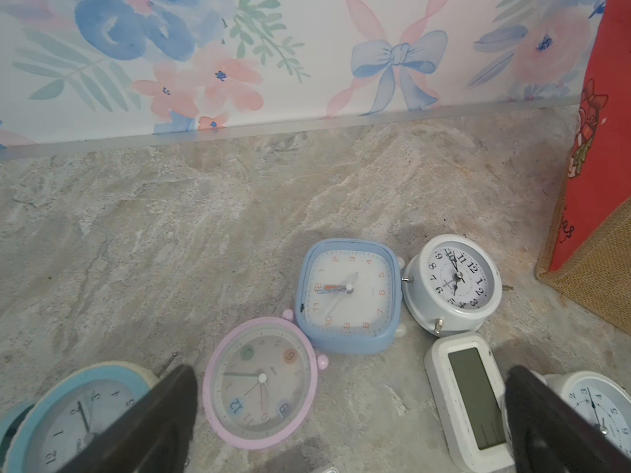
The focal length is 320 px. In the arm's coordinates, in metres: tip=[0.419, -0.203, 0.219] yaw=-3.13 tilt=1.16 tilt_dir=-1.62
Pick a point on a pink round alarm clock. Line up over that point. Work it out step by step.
Pink round alarm clock: at (260, 383)
Going straight down, the gripper lands at: (323, 441)
Gap right in the image: about -0.052 m
Gap up in the image: about 0.032 m
Image right, in the arm's axes = (cos(yaw), sin(yaw)) = (cos(-3.13), sin(-3.13)) = (-1.000, -0.012)
Image up, in the arm's axes = (-sin(yaw), cos(yaw)) = (0.012, -1.000)
Move = gap right * image right + gap up * image up = -0.052 * (-1.000, -0.012) + 0.032 * (0.012, -1.000) = (0.052, -0.031) m
Goal = tip + move = (0.419, -0.203) + (0.052, -0.031) = (0.471, -0.234) m
Length of the move = sqrt(0.052^2 + (-0.031)^2) = 0.061 m
Already lined up (within 0.02 m)? 0.061 >= 0.02, so no
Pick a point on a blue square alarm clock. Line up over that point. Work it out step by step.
Blue square alarm clock: at (350, 296)
Going straight down, the gripper lands at: (323, 441)
Gap right in the image: about 0.015 m
Gap up in the image: about 0.094 m
Image right, in the arm's axes = (cos(yaw), sin(yaw)) = (cos(-3.13), sin(-3.13)) = (-1.000, -0.012)
Image up, in the arm's axes = (-sin(yaw), cos(yaw)) = (0.012, -1.000)
Move = gap right * image right + gap up * image up = 0.015 * (-1.000, -0.012) + 0.094 * (0.012, -1.000) = (-0.014, -0.094) m
Goal = tip + move = (0.419, -0.203) + (-0.014, -0.094) = (0.405, -0.297) m
Length of the move = sqrt((-0.014)^2 + (-0.094)^2) = 0.095 m
Already lined up (within 0.02 m)? 0.095 >= 0.02, so no
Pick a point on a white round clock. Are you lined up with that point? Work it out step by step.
White round clock: at (452, 284)
Going straight down, the gripper lands at: (323, 441)
Gap right in the image: about 0.112 m
Gap up in the image: about 0.111 m
Image right, in the arm's axes = (cos(yaw), sin(yaw)) = (cos(-3.13), sin(-3.13)) = (-1.000, -0.012)
Image up, in the arm's axes = (-sin(yaw), cos(yaw)) = (0.012, -1.000)
Move = gap right * image right + gap up * image up = 0.112 * (-1.000, -0.012) + 0.111 * (0.012, -1.000) = (-0.111, -0.112) m
Goal = tip + move = (0.419, -0.203) + (-0.111, -0.112) = (0.308, -0.315) m
Length of the move = sqrt((-0.111)^2 + (-0.112)^2) = 0.158 m
Lined up (within 0.02 m)? 0.158 >= 0.02, so no
